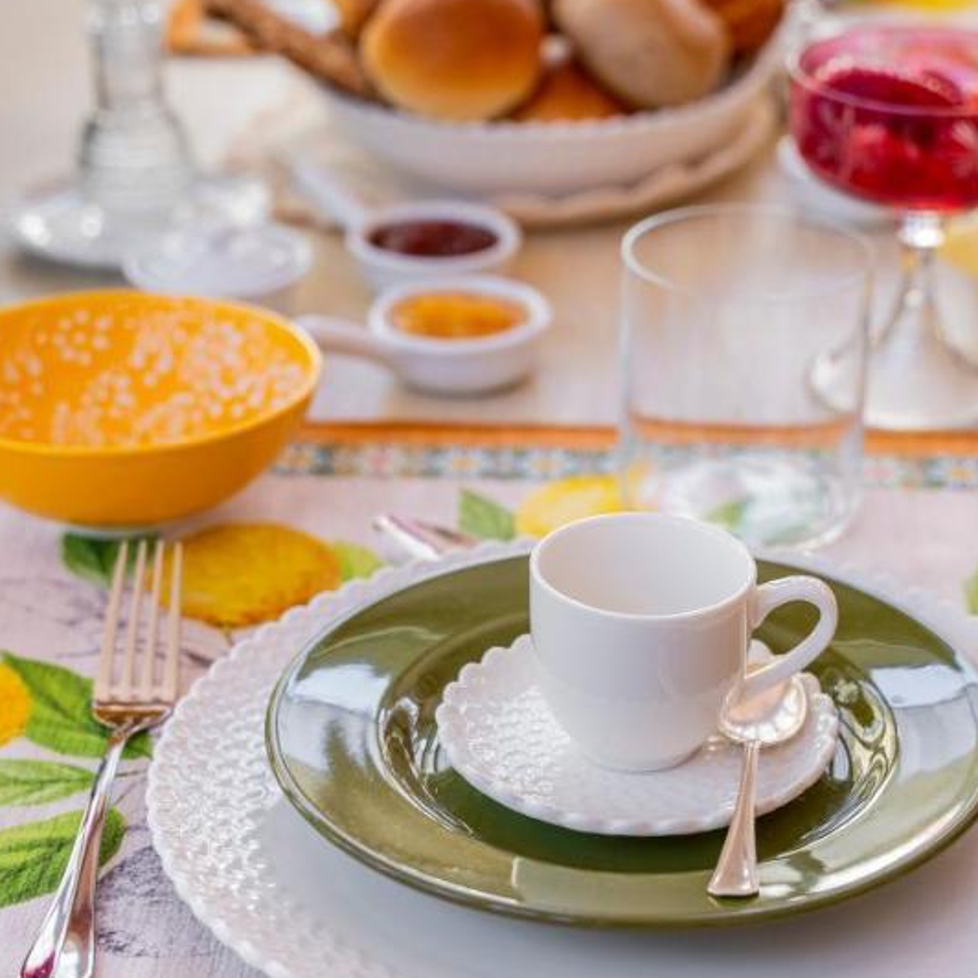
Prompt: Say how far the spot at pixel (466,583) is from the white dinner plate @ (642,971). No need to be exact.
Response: 7 inches.

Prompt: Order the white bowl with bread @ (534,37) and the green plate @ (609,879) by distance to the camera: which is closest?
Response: The green plate.

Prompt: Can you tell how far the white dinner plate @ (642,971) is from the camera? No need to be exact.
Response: 38 inches.

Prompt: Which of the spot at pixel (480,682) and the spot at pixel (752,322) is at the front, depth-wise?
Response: The spot at pixel (480,682).

